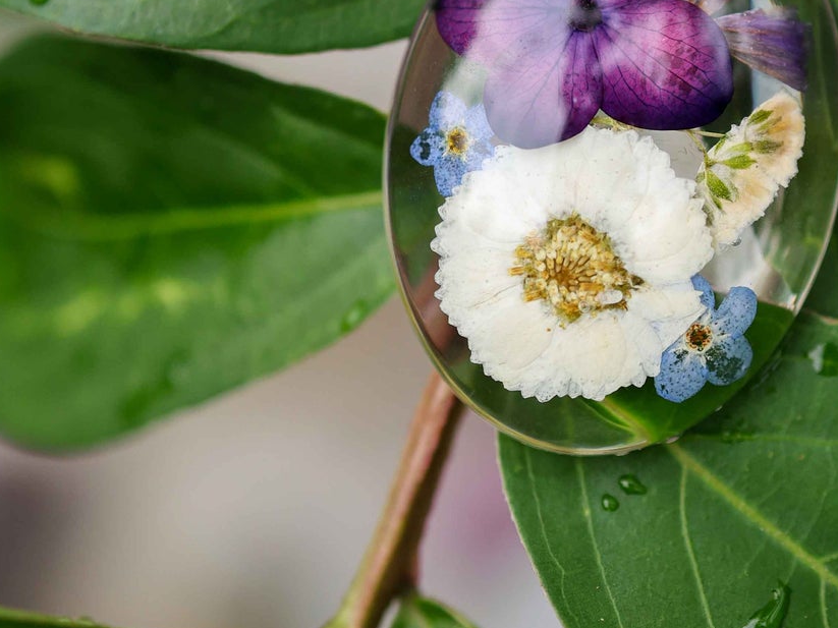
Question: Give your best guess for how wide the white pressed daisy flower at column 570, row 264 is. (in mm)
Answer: 17 millimeters.

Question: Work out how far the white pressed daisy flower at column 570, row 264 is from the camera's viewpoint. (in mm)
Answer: 128 millimeters.

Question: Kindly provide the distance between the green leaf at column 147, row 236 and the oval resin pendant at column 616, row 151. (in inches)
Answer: 2.5 inches.

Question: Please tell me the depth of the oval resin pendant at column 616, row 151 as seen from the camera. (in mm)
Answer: 127 millimeters.

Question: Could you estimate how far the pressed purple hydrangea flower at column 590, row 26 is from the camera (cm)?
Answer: 13.0 centimeters.

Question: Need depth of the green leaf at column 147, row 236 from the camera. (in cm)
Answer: 17.5 centimeters.

